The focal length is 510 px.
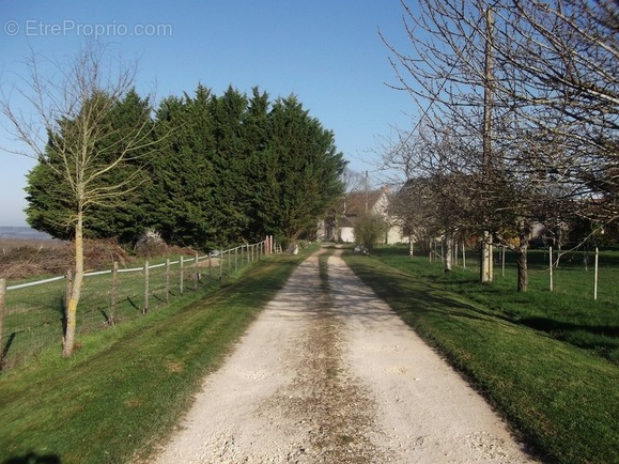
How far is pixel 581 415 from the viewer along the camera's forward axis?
5.04 m

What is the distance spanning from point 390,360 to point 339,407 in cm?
207

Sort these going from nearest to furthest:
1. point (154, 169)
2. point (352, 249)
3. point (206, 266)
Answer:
point (206, 266) → point (154, 169) → point (352, 249)

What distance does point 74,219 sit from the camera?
8686 millimetres

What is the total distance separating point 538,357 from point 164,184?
1270 inches

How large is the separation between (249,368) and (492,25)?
16.9 ft

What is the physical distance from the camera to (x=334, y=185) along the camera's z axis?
44.4 meters

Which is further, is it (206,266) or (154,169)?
(154,169)

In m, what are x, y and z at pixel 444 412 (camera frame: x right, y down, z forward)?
(1.39, 1.86, 5.28)

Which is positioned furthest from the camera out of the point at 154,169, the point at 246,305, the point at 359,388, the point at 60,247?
the point at 154,169

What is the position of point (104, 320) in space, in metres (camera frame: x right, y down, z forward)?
(-4.43, 1.90, 11.09)

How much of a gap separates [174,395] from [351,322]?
16.5 feet

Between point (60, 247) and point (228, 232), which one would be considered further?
point (228, 232)

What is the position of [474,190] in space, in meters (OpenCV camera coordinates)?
(1.87, -0.47, 5.83)

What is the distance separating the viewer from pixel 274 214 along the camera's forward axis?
3702cm

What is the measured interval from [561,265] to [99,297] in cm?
2440

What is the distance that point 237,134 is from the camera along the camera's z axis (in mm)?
38971

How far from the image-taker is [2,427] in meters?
5.30

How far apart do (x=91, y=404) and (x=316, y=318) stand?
5834mm

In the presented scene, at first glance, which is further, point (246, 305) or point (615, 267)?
point (615, 267)

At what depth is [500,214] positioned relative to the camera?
7.50m

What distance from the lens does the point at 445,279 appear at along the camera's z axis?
19.9 meters

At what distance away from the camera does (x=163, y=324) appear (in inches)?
415
